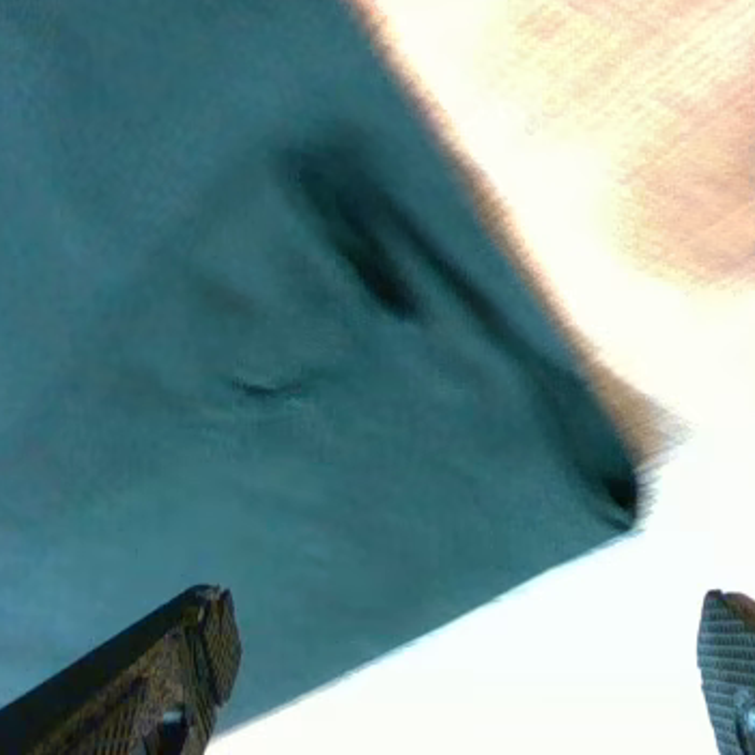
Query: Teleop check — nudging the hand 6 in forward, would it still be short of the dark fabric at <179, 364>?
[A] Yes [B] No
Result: B
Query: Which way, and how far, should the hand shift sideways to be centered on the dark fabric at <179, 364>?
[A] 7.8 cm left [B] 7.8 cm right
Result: A
